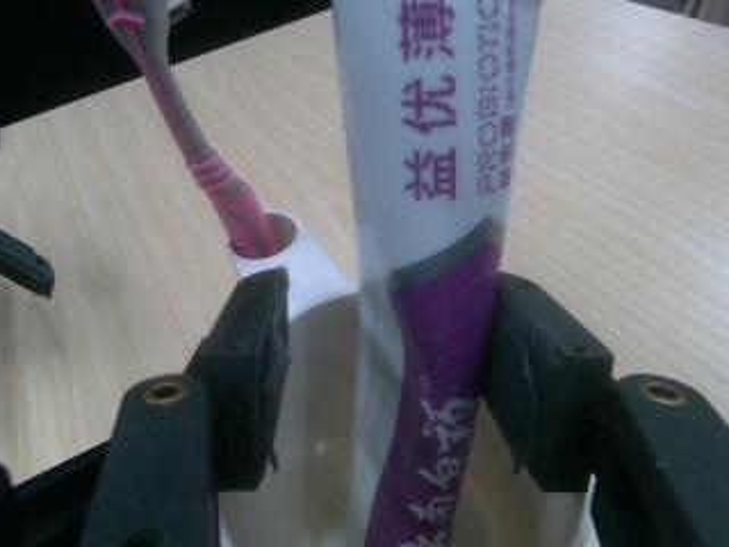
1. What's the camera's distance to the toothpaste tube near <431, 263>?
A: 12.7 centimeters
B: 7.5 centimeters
B
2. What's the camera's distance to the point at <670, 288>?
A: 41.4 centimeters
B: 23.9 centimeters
B
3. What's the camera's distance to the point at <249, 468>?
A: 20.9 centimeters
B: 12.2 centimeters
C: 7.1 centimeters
C
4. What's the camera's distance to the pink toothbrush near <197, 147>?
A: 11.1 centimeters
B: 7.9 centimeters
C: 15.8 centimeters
A
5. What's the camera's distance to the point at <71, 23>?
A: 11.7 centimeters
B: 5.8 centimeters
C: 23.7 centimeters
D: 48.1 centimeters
D
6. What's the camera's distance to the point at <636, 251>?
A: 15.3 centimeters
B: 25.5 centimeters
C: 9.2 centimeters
B
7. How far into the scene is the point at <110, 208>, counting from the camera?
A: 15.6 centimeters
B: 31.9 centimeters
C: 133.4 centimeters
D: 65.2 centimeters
B
